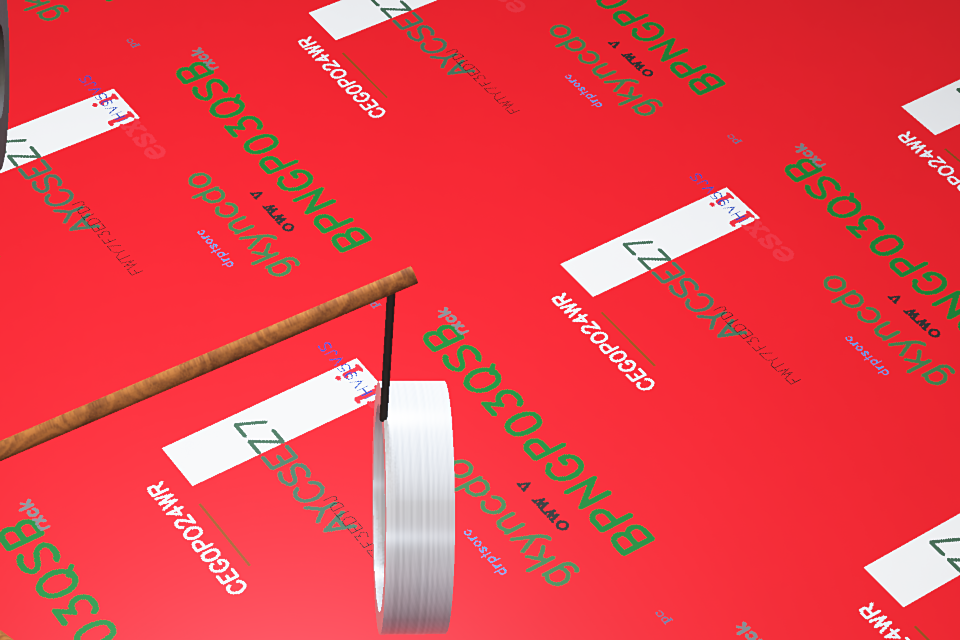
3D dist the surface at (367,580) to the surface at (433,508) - 0.32 m
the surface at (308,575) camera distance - 1.24 m
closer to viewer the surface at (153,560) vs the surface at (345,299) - the surface at (345,299)
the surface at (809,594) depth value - 1.25 m
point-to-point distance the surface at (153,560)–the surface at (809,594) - 0.31 m
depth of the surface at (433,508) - 0.93 m
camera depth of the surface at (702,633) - 1.23 m
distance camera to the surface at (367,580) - 1.24 m
